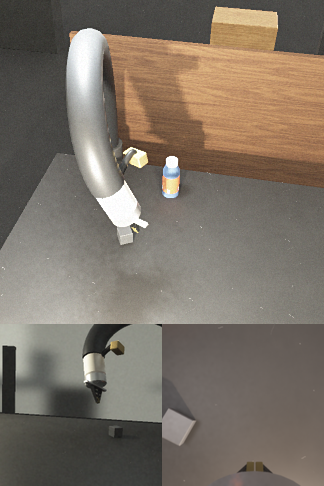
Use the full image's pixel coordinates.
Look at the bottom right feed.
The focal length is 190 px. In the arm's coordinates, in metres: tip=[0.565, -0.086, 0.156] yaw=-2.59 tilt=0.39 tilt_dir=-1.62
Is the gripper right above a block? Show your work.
Block: at (174, 426)
Where the gripper would land: (236, 447)
Offset right in the picture ≈ -0.071 m
Offset up in the picture ≈ 0.028 m
Picture right, in the arm's axes = (cos(yaw), sin(yaw)) = (cos(-2.59), sin(-2.59)) = (-0.852, -0.524)
Picture up, in the arm's axes = (-sin(yaw), cos(yaw)) = (0.524, -0.852)
Move = offset right · picture right + offset up · picture up = -0.071 · (-0.852, -0.524) + 0.028 · (0.524, -0.852) = (0.075, 0.013) m
Target = tip + move = (0.565, -0.086) + (0.075, 0.013) = (0.640, -0.073) m
Distance to move = √(0.075² + 0.013²) = 0.076 m
Lined up (within 0.02 m)? 0.076 ≥ 0.02, so no
